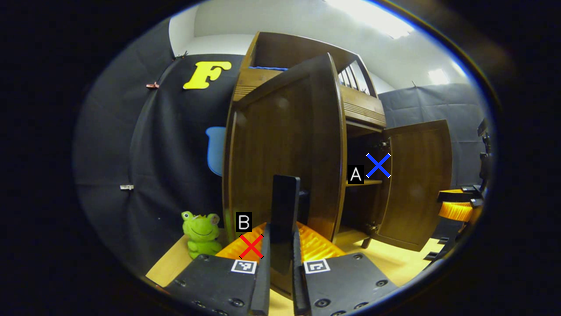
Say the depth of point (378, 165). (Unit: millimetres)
about 467 millimetres
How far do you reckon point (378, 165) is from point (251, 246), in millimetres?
about 569 millimetres
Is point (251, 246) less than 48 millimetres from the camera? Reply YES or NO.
NO
